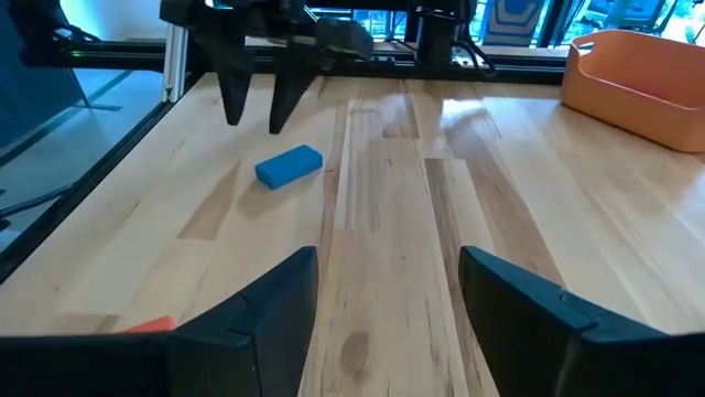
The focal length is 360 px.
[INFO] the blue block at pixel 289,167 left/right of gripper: Left.
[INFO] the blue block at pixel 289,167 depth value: 34 centimetres.
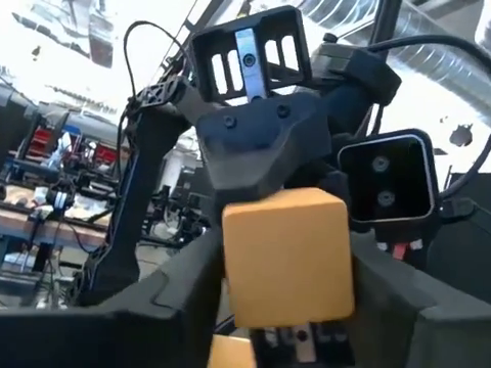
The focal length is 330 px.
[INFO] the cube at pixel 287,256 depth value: 8 centimetres.
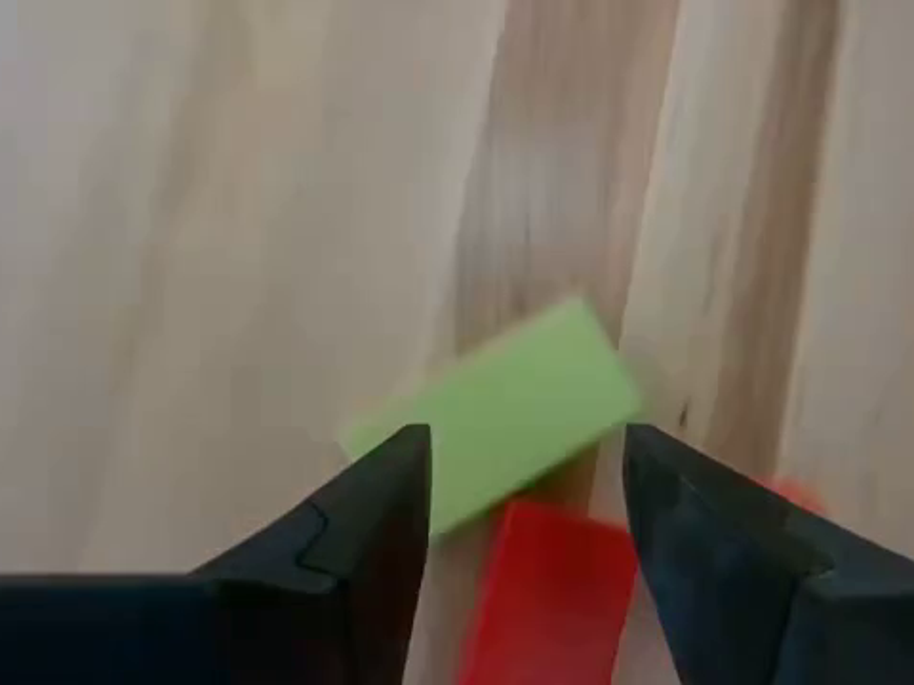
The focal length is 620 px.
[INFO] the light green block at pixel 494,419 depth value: 13 centimetres.
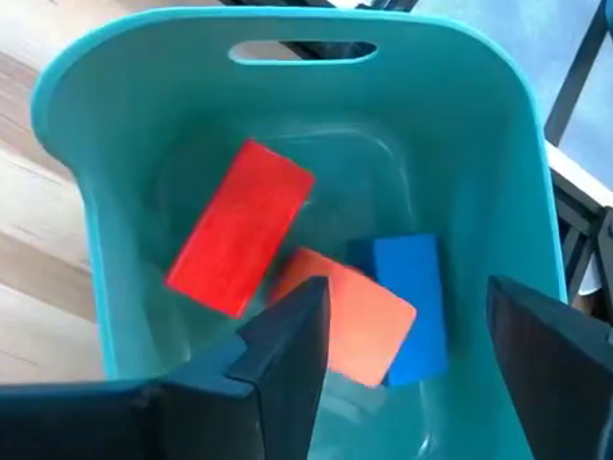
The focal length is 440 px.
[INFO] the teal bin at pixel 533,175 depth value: 15 centimetres.
